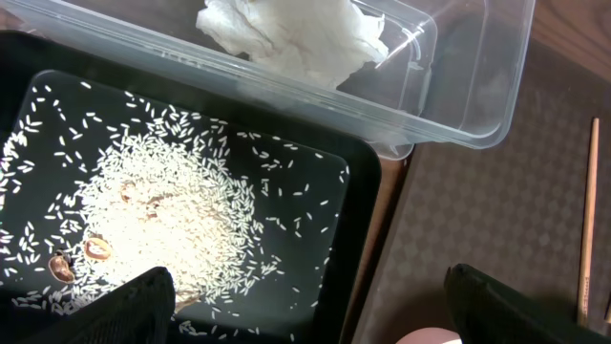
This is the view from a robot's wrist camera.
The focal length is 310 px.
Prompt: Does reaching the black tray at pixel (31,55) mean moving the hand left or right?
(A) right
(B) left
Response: (B) left

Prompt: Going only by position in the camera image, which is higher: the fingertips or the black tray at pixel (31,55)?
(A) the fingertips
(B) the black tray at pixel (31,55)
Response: (B) the black tray at pixel (31,55)

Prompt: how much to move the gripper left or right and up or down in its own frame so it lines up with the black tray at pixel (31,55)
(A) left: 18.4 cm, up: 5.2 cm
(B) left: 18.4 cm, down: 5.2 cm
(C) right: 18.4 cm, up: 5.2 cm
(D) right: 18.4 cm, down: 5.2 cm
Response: (A) left: 18.4 cm, up: 5.2 cm

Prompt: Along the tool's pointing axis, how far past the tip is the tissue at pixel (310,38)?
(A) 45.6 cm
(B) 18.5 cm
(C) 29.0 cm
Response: (B) 18.5 cm

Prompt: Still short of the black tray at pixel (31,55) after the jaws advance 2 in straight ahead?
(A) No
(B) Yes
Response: (B) Yes

